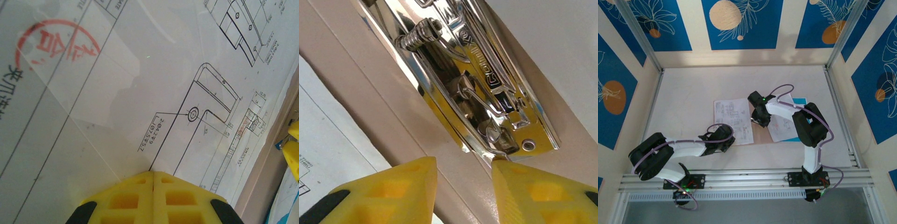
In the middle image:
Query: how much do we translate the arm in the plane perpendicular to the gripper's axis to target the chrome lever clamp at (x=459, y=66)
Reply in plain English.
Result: The offset is 0.3 cm to the left and 4.2 cm up.
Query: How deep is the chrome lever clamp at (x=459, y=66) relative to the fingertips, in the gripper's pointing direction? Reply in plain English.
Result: Estimated 0.9 cm.
